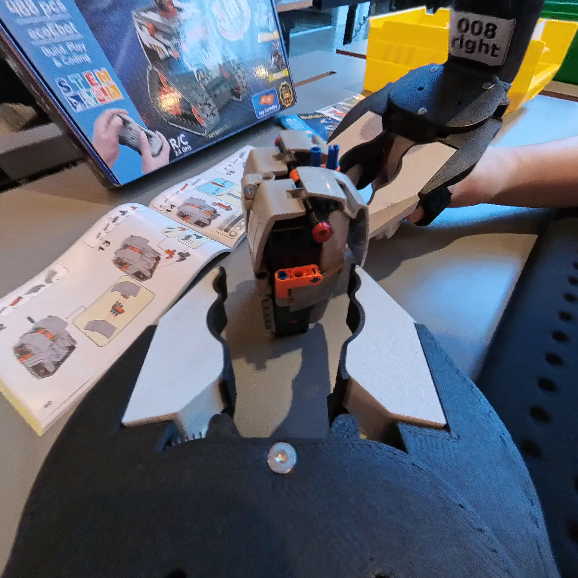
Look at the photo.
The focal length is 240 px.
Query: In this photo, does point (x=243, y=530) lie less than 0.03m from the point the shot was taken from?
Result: no
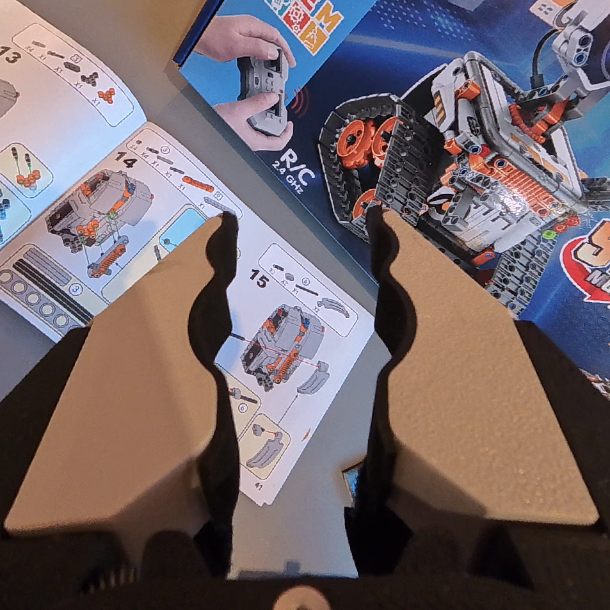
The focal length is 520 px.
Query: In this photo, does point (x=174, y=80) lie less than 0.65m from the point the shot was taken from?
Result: yes
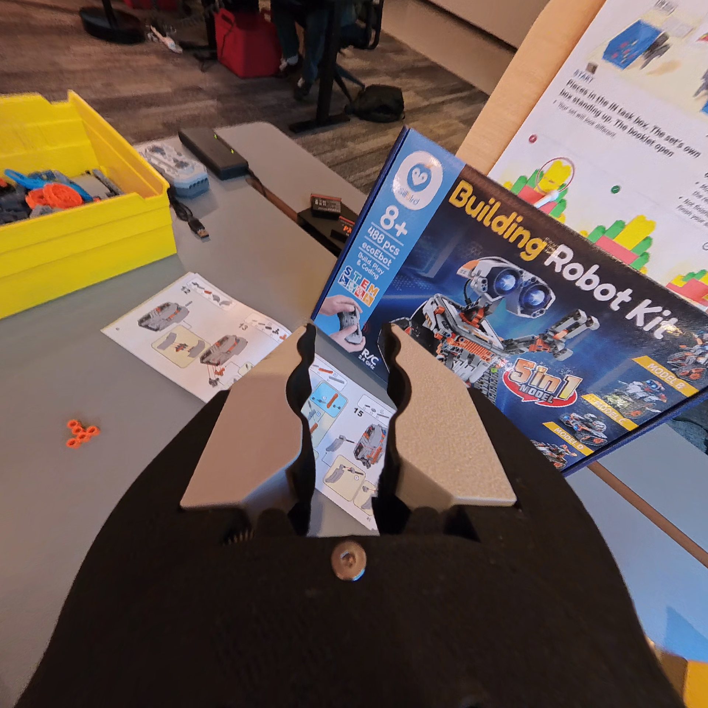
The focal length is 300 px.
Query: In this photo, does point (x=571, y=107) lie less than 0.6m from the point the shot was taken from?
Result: yes
